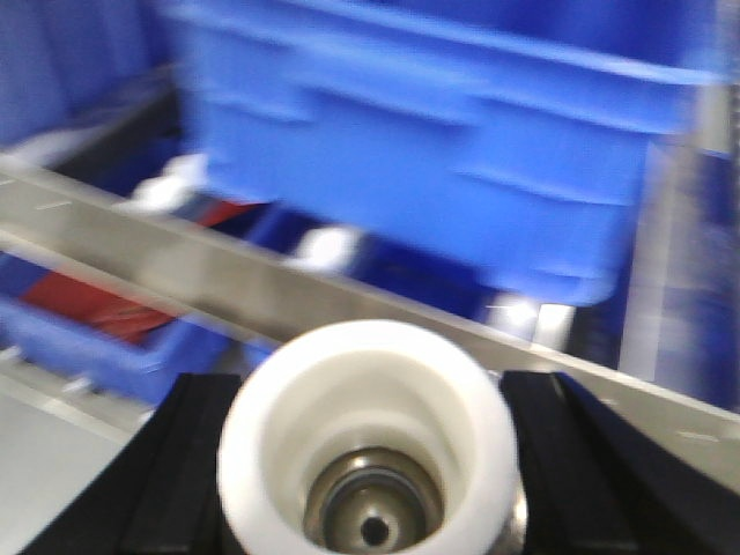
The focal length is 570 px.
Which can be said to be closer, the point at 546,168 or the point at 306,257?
the point at 546,168

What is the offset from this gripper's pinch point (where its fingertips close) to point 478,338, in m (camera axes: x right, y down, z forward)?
(0.071, 0.022, 0.254)

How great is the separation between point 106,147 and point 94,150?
0.042 feet

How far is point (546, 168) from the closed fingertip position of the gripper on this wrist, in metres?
0.259

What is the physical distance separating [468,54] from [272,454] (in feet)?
0.880

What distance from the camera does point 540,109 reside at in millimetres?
317

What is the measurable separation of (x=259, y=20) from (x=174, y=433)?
306 millimetres

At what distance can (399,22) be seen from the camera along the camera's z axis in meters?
0.308

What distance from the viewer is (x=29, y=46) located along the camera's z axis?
1.505ft

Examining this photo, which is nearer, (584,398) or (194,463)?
(194,463)

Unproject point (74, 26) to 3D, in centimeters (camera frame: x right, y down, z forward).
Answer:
(-25.4, -20.1, 49.8)

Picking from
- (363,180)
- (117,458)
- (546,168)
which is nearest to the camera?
(117,458)

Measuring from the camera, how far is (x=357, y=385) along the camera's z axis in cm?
10.9

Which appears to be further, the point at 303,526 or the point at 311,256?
the point at 311,256

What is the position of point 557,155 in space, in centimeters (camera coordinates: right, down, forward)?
(10.9, -6.0, 33.4)

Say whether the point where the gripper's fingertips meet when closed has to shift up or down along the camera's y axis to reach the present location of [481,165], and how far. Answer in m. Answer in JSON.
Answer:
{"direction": "up", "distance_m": 0.087}

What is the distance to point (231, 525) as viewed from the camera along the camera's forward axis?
8.0cm

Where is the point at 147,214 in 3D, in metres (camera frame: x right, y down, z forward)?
(-0.165, -0.033, 0.428)

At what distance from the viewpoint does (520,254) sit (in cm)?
39.1

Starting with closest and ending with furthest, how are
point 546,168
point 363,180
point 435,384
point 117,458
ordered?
point 117,458 < point 435,384 < point 546,168 < point 363,180

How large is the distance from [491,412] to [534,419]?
0.062 feet

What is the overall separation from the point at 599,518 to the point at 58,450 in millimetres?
1130

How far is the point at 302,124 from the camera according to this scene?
1.269 feet

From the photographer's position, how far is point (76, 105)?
1.672 ft

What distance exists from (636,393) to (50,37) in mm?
512

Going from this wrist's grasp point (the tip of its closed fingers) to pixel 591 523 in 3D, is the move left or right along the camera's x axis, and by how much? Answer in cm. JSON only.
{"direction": "right", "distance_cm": 3.6}

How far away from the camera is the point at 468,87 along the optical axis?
0.319 m
